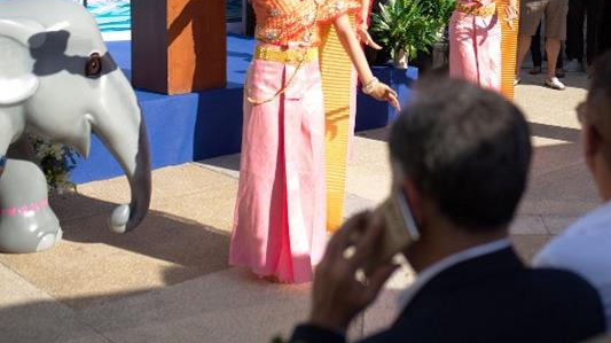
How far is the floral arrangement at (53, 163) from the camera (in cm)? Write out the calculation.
Endpoints: (36, 137), (62, 193)
Actual size ≈ 29.5 cm
Apparent size = sqrt((62 - 36)^2 + (193 - 137)^2) = 62 px
Focal length ≈ 900 px
Distance from the camera = focal length * actual size / apparent size = 900 * 29.5 / 62 = 428.2 cm
